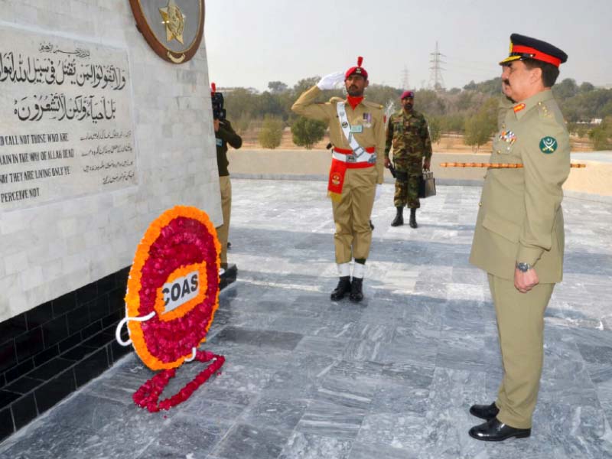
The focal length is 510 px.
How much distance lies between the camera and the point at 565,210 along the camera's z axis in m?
8.95

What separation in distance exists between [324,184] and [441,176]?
3.07 meters

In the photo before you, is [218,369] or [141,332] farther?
[218,369]

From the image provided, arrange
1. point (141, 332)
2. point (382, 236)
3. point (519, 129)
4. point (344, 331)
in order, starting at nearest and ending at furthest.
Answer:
point (519, 129) < point (141, 332) < point (344, 331) < point (382, 236)

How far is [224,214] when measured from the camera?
18.0ft

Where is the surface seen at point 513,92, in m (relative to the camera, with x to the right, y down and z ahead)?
(0.98, -0.65, 2.40)

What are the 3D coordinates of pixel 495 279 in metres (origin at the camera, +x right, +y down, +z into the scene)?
(0.94, 0.25, 2.53)

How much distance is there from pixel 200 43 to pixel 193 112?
2.17 ft

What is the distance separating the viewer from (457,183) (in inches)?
477

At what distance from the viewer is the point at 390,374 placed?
10.7 feet

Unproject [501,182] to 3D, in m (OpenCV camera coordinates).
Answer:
(0.93, -0.22, 2.44)

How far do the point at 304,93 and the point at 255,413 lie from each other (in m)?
2.79

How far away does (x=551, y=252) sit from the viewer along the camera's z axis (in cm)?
239

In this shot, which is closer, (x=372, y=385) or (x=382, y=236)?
(x=372, y=385)

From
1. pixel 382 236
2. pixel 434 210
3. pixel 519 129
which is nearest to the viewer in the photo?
pixel 519 129

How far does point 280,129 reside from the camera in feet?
76.8

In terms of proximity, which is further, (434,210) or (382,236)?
(434,210)

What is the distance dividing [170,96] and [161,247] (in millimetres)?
1794

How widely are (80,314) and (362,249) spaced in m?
2.42

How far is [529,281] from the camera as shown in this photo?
226cm

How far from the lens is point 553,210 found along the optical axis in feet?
7.16

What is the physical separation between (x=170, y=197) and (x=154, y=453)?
218 centimetres

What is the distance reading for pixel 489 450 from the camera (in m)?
2.51
